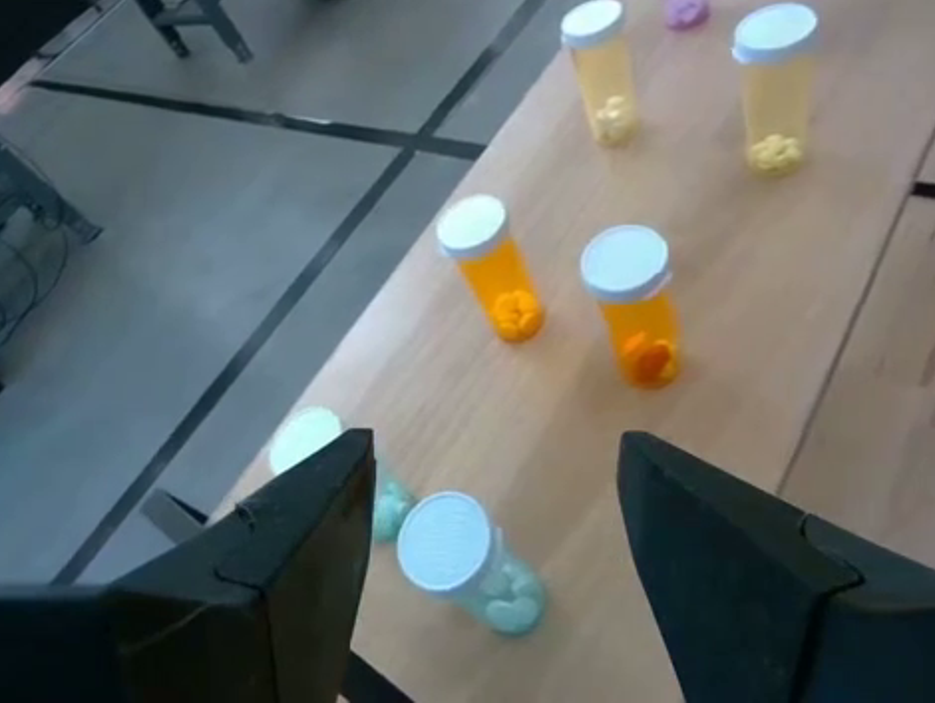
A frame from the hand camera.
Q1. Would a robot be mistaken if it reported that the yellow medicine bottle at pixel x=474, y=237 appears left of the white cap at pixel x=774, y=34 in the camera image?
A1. no

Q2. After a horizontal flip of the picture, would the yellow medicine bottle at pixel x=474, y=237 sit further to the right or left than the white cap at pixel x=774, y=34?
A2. right

